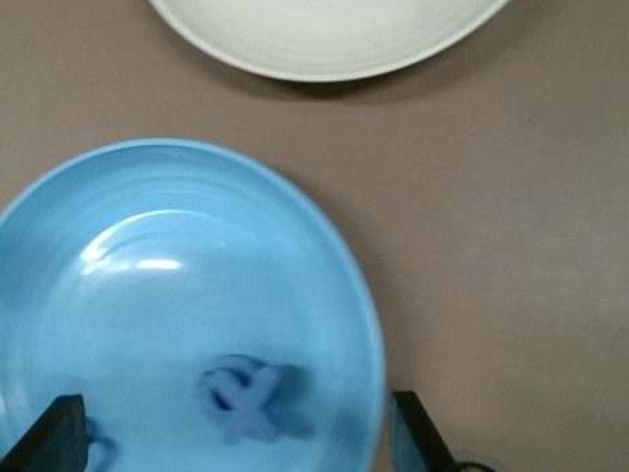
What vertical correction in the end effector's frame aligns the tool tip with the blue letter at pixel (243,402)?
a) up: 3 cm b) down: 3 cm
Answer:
b)
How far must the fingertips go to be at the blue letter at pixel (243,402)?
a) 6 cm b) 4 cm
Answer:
a)
